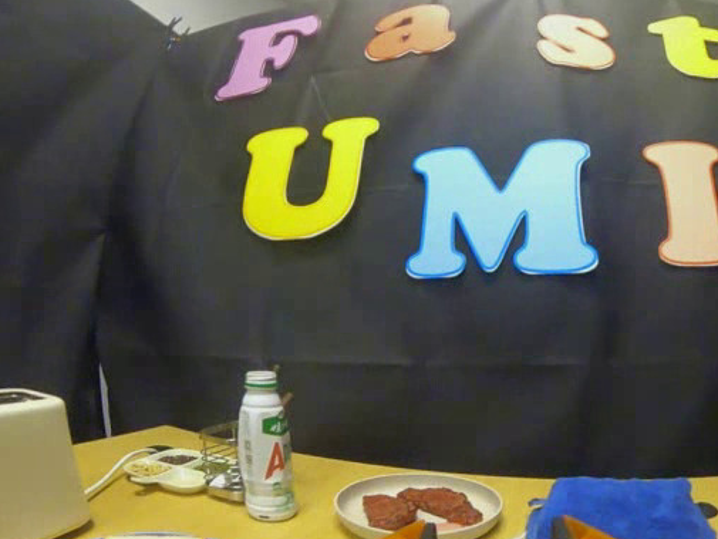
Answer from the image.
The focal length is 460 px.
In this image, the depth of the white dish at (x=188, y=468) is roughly 0.591 m.
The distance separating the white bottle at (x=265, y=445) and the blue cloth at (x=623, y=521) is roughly 0.391 m.
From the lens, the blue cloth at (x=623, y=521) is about 0.291 m away.
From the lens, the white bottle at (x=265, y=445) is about 0.486 m away.
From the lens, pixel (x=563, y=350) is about 0.702 m away.
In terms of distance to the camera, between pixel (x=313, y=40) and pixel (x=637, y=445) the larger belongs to pixel (x=313, y=40).
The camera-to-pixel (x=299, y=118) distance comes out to 1.039 m.
